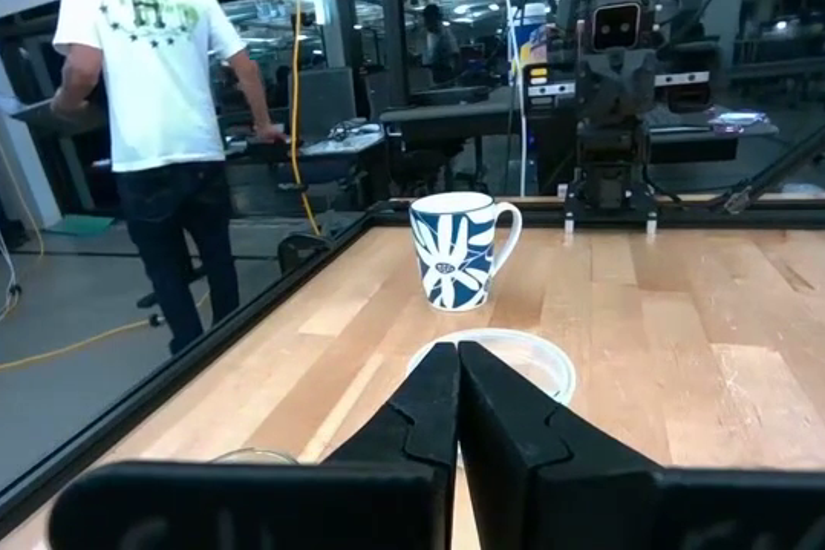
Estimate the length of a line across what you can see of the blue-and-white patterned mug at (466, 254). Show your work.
True span ≈ 12.1 cm
Edge pixels: (466, 192), (466, 310)
Apparent span = 310 - 192 = 118 px
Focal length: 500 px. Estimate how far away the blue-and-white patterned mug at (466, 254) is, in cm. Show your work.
Distance = focal length * true span / apparent span = 500 * 12.1 / 118 = 51.3 cm
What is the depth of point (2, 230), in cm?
418.9
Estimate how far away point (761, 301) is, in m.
0.463
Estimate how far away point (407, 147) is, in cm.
130.8
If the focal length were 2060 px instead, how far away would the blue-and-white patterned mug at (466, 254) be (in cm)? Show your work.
Distance = focal length * true span / apparent span = 2060 * 12.1 / 118 = 211.2 cm
